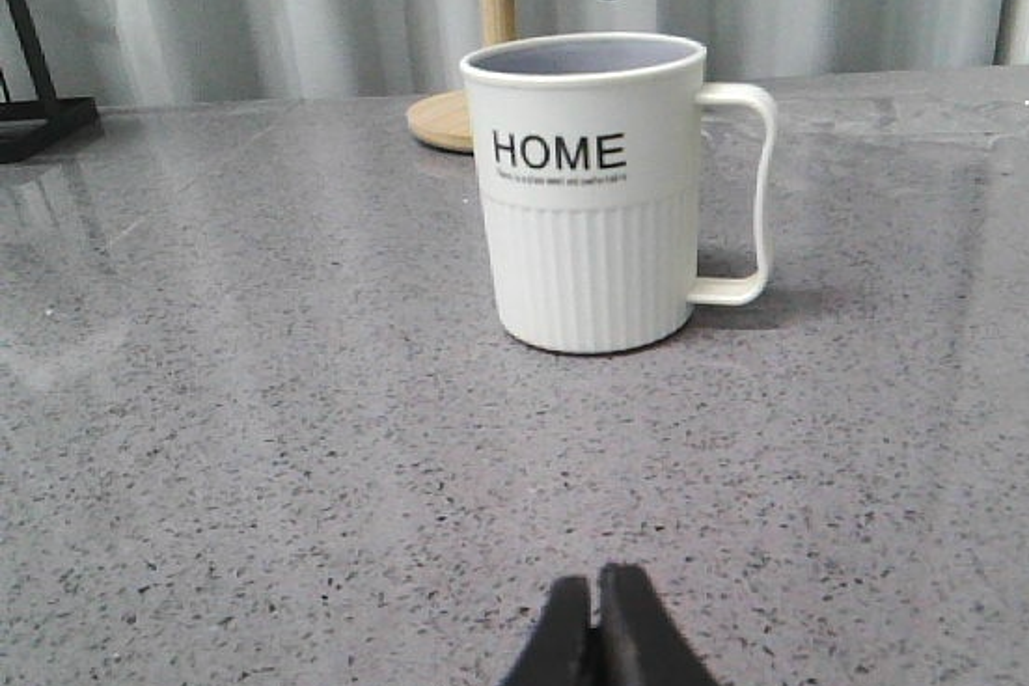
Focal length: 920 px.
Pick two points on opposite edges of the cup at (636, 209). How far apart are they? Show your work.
True size ≈ 11.9 cm
Edges: (609, 32), (656, 341)
Apparent size = √((656 − 609)² + (341 − 32)²) = 313 px
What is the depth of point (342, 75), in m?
0.74
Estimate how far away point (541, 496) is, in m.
0.26
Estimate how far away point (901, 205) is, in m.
0.46
